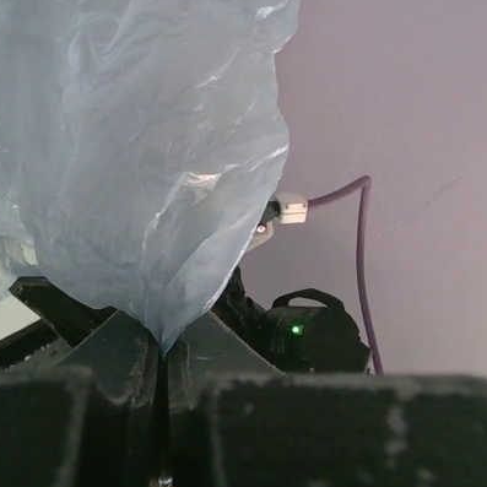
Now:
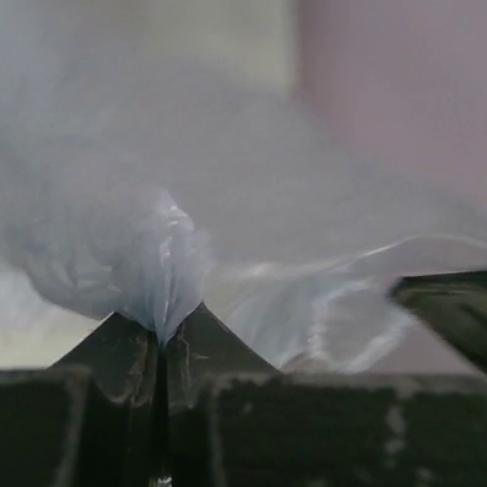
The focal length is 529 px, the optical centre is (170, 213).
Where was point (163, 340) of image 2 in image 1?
on the gripper
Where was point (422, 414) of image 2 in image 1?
on the gripper
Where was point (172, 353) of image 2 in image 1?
on the gripper
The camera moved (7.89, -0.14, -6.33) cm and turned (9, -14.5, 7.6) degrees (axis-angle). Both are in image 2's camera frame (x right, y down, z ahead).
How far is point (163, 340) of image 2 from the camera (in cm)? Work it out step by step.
Match in image 1: it moves with the camera, so can't triangulate
Estimated depth ≈ 9.2 cm
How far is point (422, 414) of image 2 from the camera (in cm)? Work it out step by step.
Match in image 1: it moves with the camera, so can't triangulate
Estimated depth ≈ 3.2 cm
